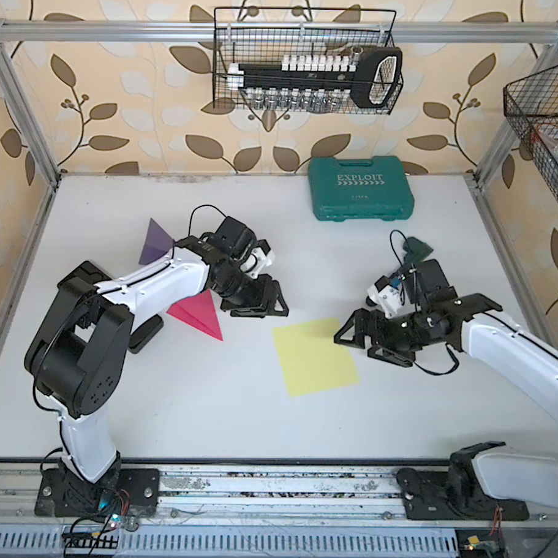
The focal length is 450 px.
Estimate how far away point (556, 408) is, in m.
0.477
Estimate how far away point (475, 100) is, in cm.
108.3
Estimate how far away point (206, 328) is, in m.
0.936
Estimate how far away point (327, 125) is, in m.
1.140
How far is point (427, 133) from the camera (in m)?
1.136
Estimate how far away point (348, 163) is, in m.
1.202
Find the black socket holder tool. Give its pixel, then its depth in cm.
(366, 77), 85.5 cm
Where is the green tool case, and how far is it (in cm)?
(360, 187), 113.8 cm
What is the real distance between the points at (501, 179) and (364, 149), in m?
0.371
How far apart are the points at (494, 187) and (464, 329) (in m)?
0.783
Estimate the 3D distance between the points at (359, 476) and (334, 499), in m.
0.059
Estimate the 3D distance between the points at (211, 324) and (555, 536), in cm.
65.7
